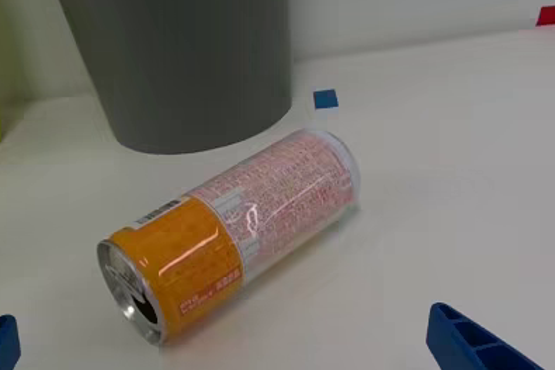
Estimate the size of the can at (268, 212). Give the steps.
True span ≈ 13.8 cm
Endpoints: (117, 301), (354, 163)
Apparent span = √((354 − 117)² + (301 − 163)²) = 274 px
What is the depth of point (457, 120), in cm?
39.3
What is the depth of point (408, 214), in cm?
30.6
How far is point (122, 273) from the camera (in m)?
0.240
